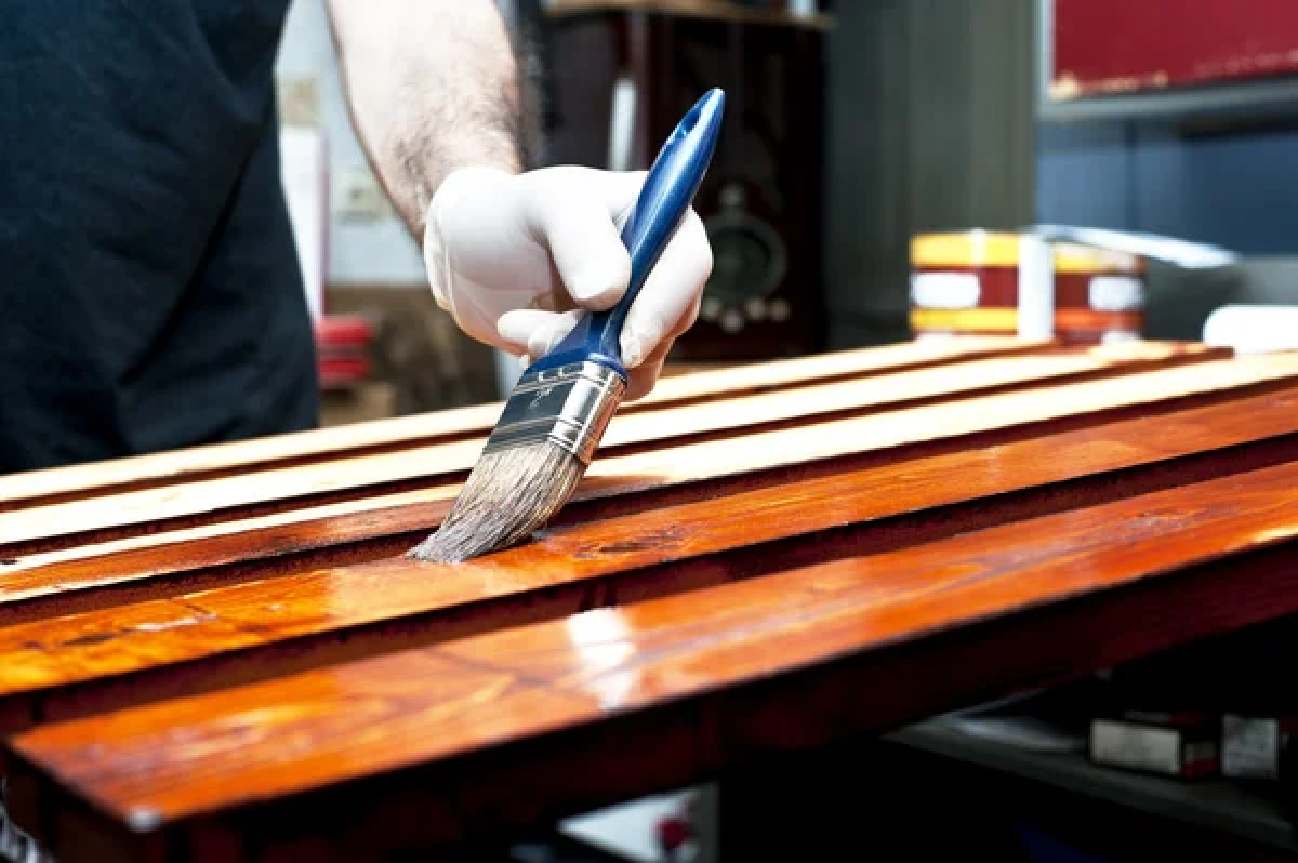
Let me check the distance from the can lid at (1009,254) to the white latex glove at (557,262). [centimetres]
56.8 centimetres

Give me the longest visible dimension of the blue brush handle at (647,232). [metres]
0.114 metres

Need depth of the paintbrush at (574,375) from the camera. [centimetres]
83.9 centimetres

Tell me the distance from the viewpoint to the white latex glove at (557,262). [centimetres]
87.7 centimetres

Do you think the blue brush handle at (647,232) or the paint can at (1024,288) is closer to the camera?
The blue brush handle

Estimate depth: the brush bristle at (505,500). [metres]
0.807 metres

